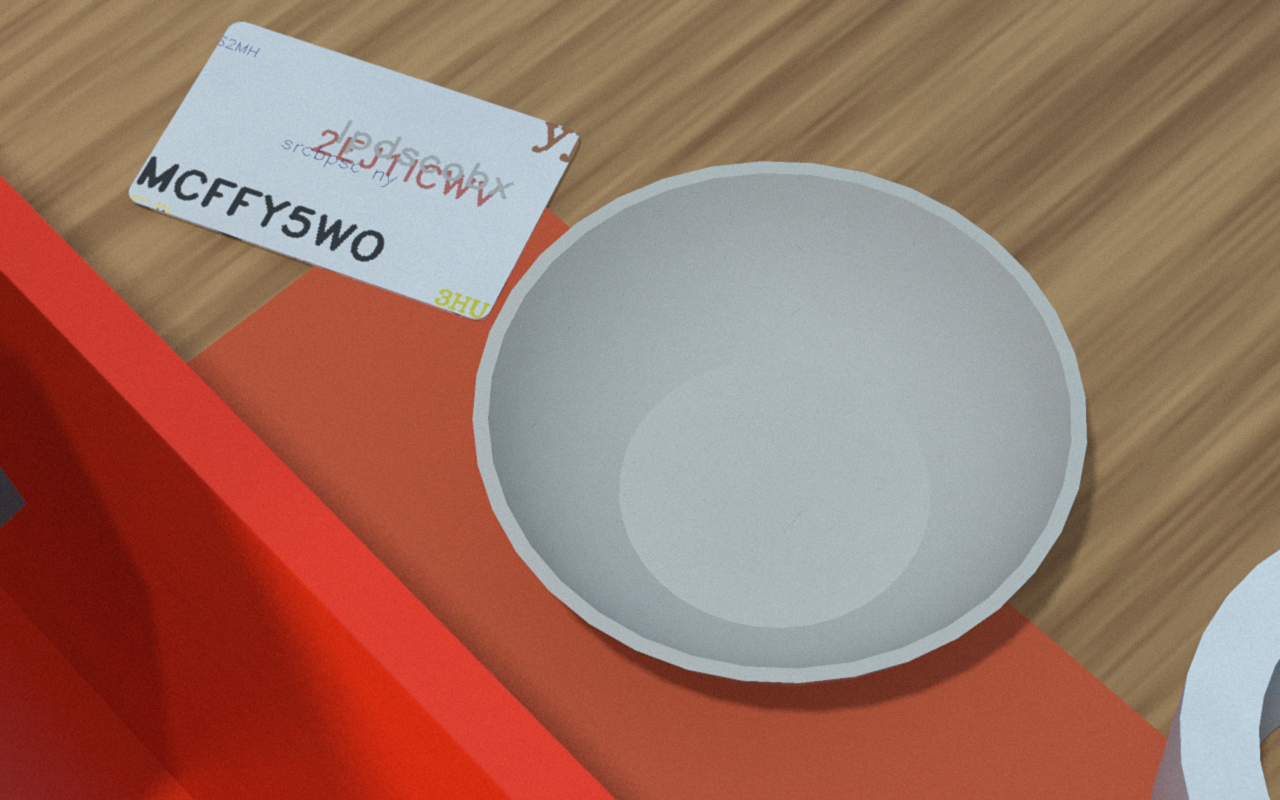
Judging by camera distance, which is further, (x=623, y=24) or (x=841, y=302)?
(x=623, y=24)

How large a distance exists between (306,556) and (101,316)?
0.171 ft

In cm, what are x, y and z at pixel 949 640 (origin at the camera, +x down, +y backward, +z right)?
(4.5, -58.7, 5.8)

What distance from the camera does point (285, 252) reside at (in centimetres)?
67.7

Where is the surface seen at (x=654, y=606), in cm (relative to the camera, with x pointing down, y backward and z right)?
(4.1, -62.1, 0.3)

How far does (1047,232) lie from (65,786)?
0.787 feet

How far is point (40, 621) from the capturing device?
24.38 inches

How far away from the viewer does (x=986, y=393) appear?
2.094 ft

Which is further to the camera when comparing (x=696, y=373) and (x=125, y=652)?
(x=696, y=373)

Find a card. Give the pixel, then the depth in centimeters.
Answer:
(356, 169), 68.8 centimeters

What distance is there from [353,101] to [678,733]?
0.171 metres

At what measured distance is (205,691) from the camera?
53.6cm

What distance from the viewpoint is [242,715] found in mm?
525

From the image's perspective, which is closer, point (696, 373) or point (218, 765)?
point (218, 765)

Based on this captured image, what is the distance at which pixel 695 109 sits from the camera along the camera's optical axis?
700 mm

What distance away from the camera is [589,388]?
2.112ft

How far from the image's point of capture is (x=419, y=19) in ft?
2.342

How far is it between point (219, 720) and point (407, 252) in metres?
0.162
